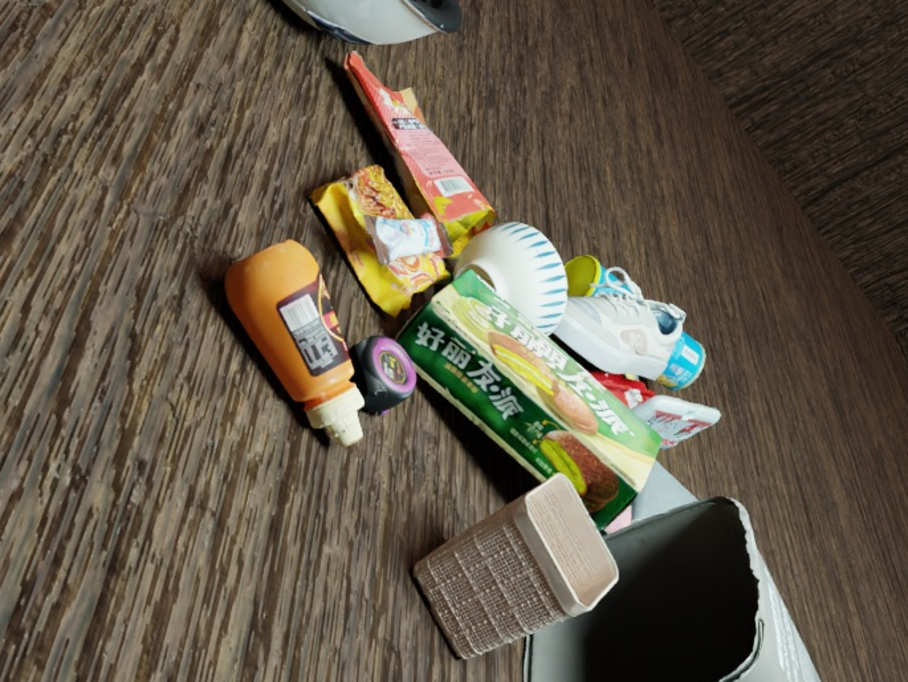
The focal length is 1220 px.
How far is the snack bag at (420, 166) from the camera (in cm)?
120.5
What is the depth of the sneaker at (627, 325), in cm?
129.3
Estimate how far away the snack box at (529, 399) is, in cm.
105.1
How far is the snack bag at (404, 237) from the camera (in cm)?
102.2
